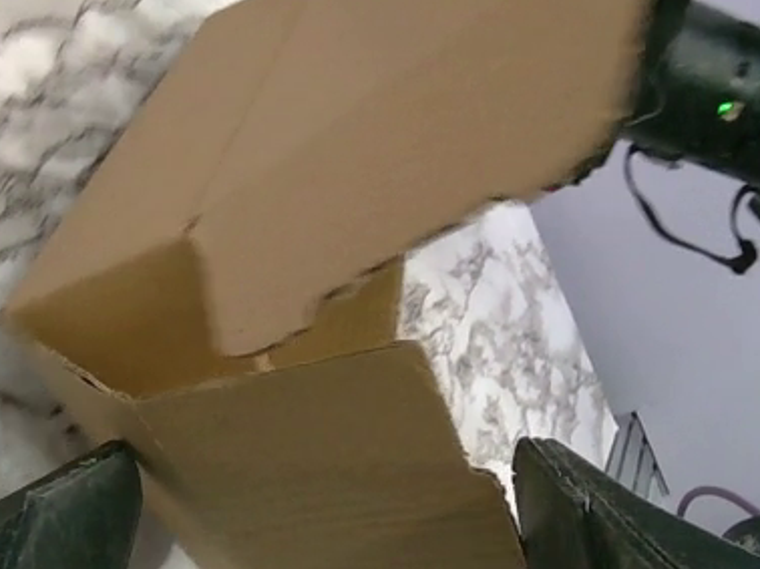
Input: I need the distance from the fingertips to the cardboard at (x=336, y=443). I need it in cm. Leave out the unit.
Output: 2
